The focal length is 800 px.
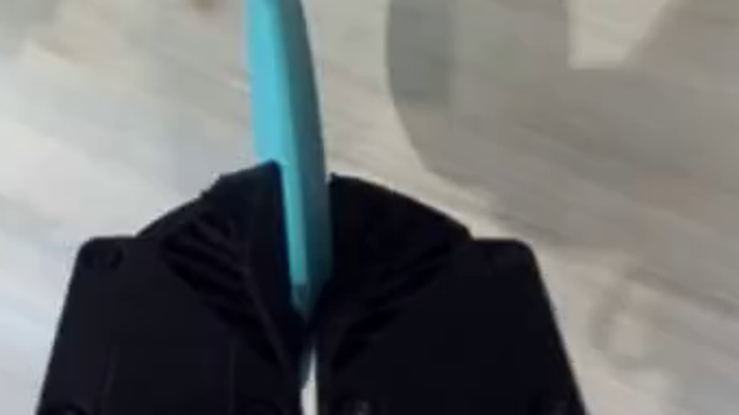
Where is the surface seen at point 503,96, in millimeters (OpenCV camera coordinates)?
(55, -46, 333)

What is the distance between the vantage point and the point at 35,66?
39.7 centimetres

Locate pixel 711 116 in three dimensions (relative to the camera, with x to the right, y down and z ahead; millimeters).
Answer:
(129, -35, 313)

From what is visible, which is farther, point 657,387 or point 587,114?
point 657,387

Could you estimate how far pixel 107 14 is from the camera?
1.226ft

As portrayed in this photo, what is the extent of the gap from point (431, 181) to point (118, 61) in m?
0.165

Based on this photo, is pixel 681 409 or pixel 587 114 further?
pixel 681 409

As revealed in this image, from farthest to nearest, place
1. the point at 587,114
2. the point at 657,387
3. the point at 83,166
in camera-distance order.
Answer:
the point at 83,166 > the point at 657,387 > the point at 587,114

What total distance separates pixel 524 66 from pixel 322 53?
0.087m

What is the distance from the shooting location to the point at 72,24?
1.252 ft

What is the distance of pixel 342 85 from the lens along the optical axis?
35.1 centimetres

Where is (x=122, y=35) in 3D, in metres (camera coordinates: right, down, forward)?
(-0.121, -0.084, 0.375)

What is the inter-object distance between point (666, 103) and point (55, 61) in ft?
0.943

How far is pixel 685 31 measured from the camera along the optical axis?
11.99 inches

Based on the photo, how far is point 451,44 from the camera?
1.086 feet

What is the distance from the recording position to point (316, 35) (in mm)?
347

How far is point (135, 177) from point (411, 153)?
0.147 meters

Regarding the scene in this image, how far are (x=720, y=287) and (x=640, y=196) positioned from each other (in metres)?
0.048

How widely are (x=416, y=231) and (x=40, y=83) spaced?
308mm

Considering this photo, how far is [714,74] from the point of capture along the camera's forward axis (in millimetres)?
307

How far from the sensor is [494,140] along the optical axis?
0.340 meters

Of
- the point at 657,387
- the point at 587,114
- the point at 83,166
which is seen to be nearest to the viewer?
the point at 587,114
